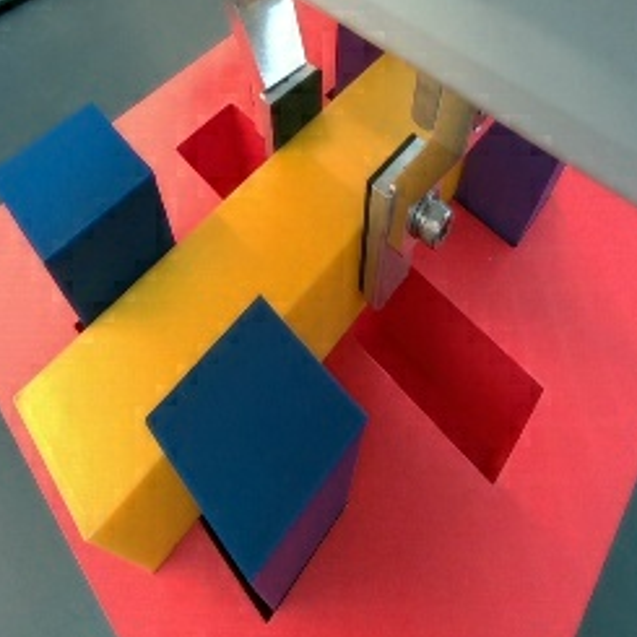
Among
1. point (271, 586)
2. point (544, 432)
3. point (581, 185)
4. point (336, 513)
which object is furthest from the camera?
point (581, 185)

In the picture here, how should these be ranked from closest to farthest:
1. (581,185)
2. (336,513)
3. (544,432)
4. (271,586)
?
(271,586) → (336,513) → (544,432) → (581,185)

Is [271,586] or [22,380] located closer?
[271,586]

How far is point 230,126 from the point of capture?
0.20 metres

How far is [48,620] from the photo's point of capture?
157mm

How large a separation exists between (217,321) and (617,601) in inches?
7.06

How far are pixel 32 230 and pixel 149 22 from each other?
0.28 m

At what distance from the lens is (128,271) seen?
11.3 centimetres

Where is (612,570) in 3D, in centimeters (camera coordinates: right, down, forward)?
(12.2, 7.9, 16.7)

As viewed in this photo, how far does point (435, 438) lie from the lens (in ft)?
0.43

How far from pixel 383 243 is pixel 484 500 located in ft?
0.22

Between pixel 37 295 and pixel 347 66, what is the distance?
0.14 meters

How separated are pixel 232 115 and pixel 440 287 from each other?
0.12 meters

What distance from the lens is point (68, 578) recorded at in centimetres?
16.2

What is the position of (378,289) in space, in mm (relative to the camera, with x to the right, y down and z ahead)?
(19, -7, 130)

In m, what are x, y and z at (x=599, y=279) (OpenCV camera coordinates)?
(0.109, -0.011, 0.158)

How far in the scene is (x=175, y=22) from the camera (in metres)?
0.32

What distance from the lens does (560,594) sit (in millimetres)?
114

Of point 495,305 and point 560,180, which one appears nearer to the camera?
point 495,305

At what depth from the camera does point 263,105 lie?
12.7 cm

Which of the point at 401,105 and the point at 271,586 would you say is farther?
the point at 401,105

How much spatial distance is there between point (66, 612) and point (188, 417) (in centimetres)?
13.3

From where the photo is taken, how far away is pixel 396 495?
0.407ft
